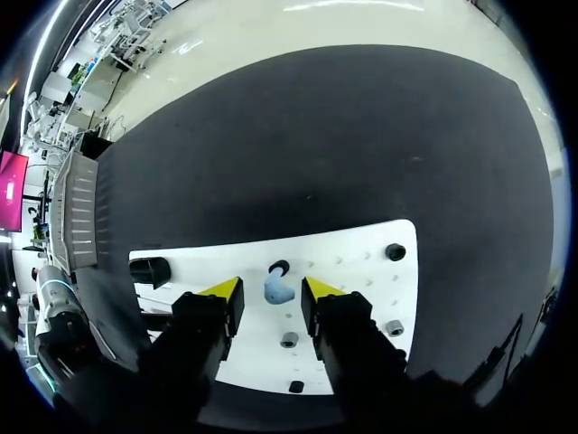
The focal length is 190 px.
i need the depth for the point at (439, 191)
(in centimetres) 10.9 centimetres from the camera.
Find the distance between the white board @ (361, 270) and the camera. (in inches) 4.6 inches, roughly.
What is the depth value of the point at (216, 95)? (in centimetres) I'd say 17.3 centimetres.
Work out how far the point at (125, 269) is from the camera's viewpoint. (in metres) The depth is 0.197 metres.
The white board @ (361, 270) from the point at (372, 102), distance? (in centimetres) Estimated: 13.4 centimetres.
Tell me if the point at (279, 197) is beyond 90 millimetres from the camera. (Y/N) Y.
